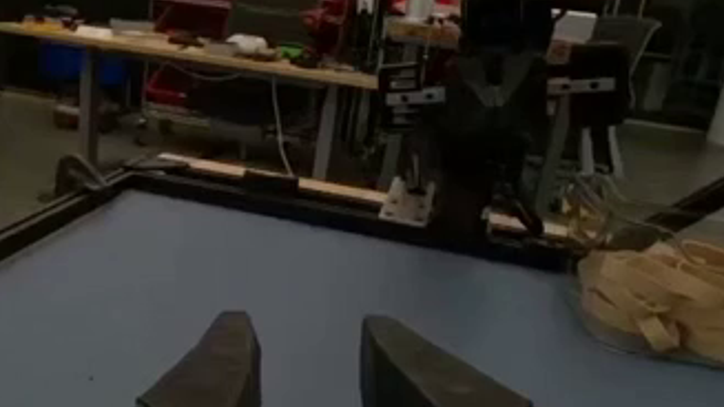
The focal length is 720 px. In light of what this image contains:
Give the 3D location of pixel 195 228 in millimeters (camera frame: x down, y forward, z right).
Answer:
(25, 702, -167)

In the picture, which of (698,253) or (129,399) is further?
(698,253)

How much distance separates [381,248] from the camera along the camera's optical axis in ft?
2.418

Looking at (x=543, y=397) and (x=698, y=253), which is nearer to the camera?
(x=543, y=397)

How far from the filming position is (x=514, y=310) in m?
0.635

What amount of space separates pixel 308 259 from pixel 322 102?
246.6 centimetres

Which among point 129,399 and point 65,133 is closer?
point 129,399

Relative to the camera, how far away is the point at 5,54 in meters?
4.146

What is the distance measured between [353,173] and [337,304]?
101.44 inches

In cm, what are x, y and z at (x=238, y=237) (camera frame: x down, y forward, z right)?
(3.4, 70.0, -12.4)

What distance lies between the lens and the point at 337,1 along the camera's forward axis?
10.923 ft

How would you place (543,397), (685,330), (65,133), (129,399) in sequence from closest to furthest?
(129,399)
(543,397)
(685,330)
(65,133)

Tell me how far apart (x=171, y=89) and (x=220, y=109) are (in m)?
0.350

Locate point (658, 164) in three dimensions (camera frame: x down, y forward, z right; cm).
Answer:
(-20.3, 411.9, 155.9)

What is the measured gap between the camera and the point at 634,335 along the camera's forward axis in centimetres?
60.4

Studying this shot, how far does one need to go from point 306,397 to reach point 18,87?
439.0 centimetres

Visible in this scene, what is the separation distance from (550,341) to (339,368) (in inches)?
7.38

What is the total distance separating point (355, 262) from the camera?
684 millimetres

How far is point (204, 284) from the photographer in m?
0.585

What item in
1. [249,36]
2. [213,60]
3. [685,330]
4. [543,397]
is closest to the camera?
[543,397]

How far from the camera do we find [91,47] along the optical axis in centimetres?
285.9

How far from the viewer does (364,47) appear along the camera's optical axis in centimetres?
303.1

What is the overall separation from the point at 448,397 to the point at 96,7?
4.373m
